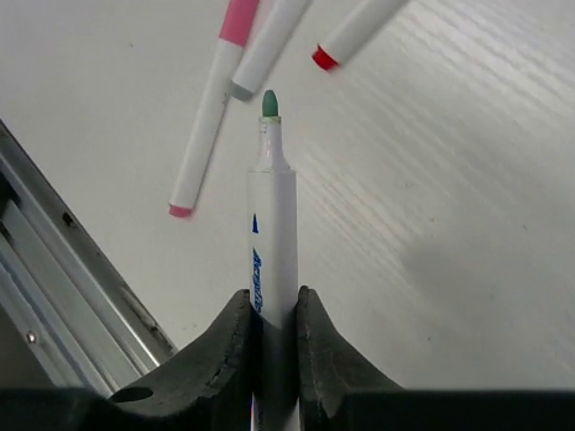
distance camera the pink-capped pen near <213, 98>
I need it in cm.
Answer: 24.4 cm
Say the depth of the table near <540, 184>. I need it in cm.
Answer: 17.1 cm
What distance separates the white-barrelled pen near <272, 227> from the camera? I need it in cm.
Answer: 11.5 cm
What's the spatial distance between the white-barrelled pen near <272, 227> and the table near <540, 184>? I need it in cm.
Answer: 10.9 cm
